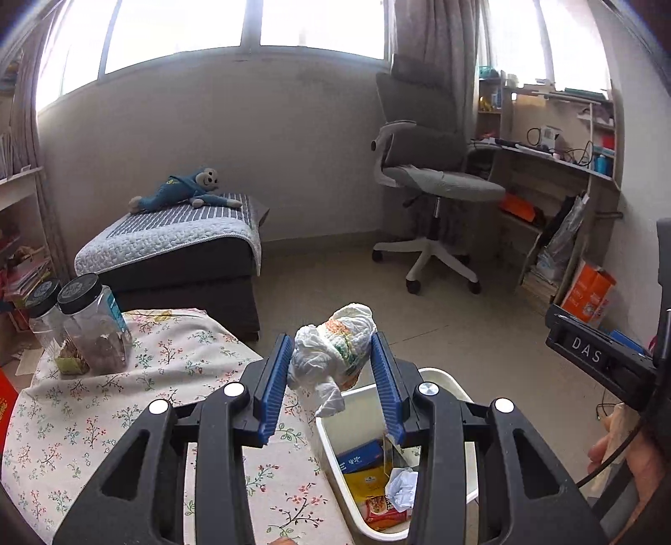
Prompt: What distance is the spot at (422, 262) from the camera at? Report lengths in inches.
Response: 43.9 inches

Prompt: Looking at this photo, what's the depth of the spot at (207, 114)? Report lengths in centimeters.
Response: 89.3 centimeters

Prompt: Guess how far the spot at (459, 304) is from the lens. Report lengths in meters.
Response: 0.993 meters

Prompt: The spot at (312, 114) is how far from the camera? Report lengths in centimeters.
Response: 105.8 centimeters

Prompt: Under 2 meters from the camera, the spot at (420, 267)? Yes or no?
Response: yes

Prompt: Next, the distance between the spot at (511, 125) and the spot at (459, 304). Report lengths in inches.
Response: 49.6 inches

